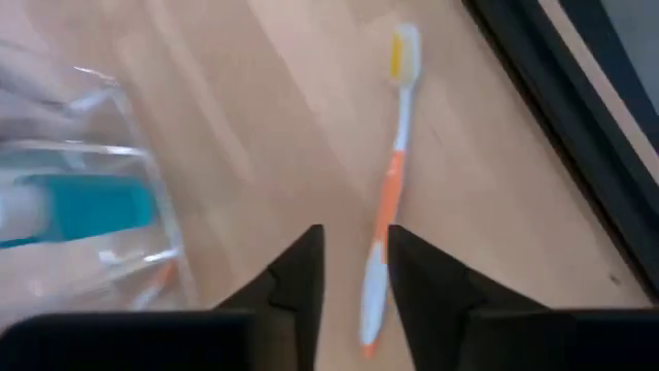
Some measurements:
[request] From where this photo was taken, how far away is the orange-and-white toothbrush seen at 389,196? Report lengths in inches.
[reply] 7.4 in
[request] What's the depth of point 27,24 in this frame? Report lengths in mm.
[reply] 238 mm
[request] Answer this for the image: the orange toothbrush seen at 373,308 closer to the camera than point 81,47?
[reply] yep
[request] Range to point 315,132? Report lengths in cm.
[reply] 19.7 cm
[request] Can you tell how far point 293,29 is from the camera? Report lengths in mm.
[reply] 197 mm
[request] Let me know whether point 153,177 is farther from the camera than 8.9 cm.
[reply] yep
